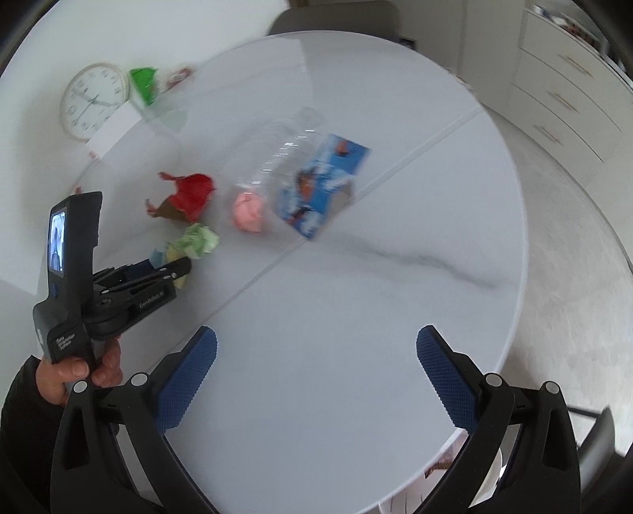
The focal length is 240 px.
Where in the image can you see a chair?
(336,19)

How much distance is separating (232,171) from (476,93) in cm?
188.0

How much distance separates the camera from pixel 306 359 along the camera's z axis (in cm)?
19.2

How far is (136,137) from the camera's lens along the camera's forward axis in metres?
0.455

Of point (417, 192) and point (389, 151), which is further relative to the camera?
point (389, 151)

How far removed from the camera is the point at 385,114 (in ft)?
0.921

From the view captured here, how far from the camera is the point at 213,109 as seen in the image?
386 millimetres

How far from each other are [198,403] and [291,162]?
0.287m

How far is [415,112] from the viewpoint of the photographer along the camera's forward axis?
10.78 inches

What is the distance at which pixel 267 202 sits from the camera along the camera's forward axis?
10.22 inches

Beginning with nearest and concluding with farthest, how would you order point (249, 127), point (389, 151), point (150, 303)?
point (150, 303) < point (389, 151) < point (249, 127)

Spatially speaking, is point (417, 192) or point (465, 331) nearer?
point (465, 331)

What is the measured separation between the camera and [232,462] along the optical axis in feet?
0.537

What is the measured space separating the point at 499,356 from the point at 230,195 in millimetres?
332

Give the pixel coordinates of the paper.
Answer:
(181,282)

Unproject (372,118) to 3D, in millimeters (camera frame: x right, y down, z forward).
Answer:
(77, -193, 282)

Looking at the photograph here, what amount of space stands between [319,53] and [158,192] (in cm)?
46.0

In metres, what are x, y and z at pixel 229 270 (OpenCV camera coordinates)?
(-0.088, 0.009, 0.238)

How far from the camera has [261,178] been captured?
0.276m
